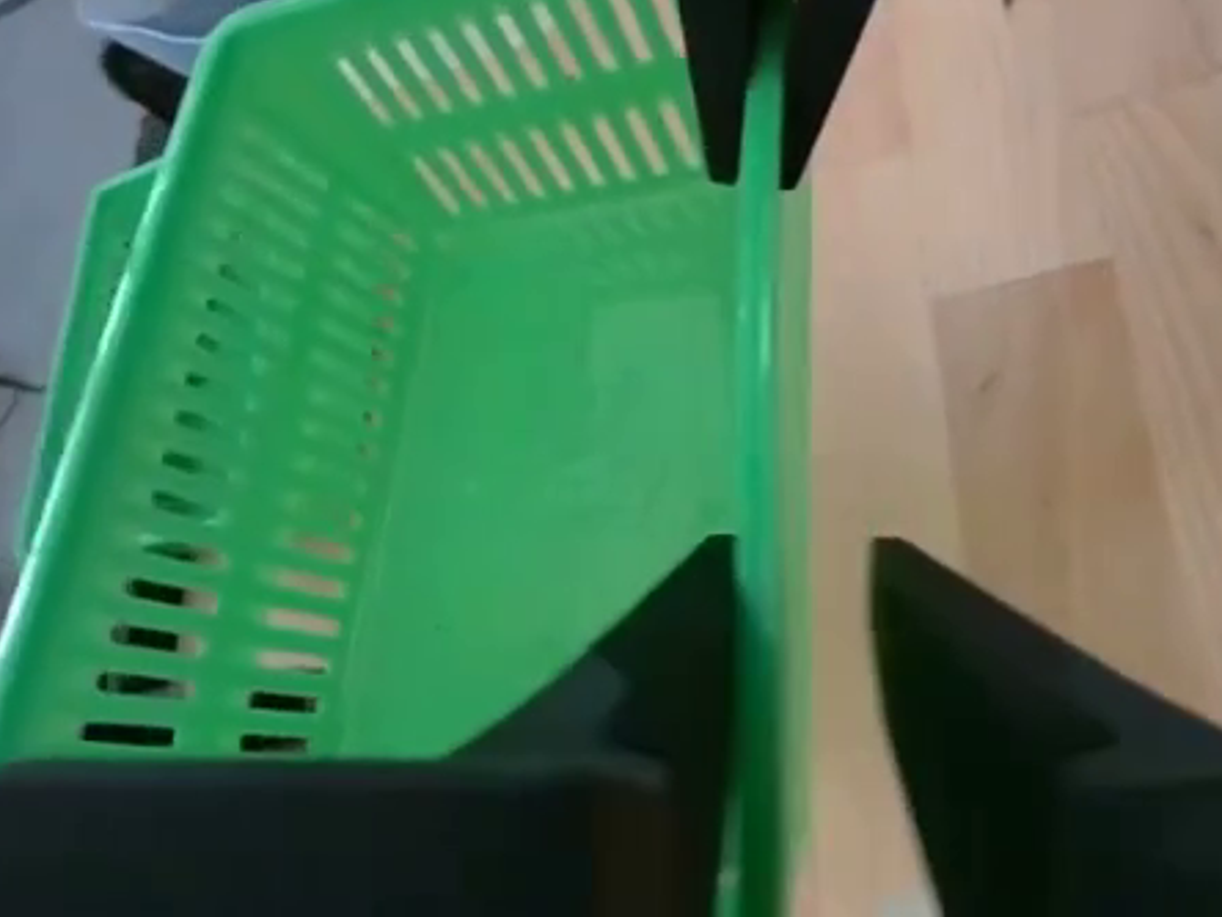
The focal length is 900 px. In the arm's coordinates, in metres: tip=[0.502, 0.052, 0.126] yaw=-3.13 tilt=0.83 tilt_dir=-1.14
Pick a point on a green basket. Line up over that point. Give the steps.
Green basket: at (444, 395)
Where the gripper would land: (814, 585)
Error right in the picture ≈ -0.092 m
Error up in the picture ≈ 0.055 m
Picture right, in the arm's axes = (cos(yaw), sin(yaw)) = (cos(-3.13), sin(-3.13)) = (-1.000, -0.012)
Picture up, in the arm's axes = (-sin(yaw), cos(yaw)) = (0.012, -1.000)
Move = error right · picture right + error up · picture up = -0.092 · (-1.000, -0.012) + 0.055 · (0.012, -1.000) = (0.093, -0.054) m
Target = tip + move = (0.502, 0.052) + (0.093, -0.054) = (0.595, -0.002) m
Distance to move = √(0.093² + (-0.054)²) = 0.108 m
Lined up already (within 0.02 m)? 0.108 ≥ 0.02, so no
